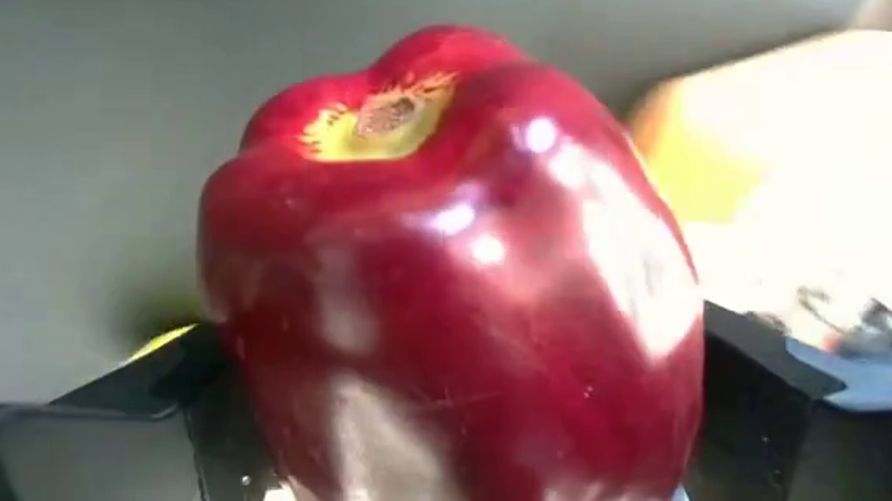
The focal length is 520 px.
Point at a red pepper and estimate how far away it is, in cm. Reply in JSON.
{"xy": [454, 262], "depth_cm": 5.6}
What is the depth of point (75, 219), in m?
0.182
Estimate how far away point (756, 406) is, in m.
0.068
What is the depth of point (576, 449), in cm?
6.1
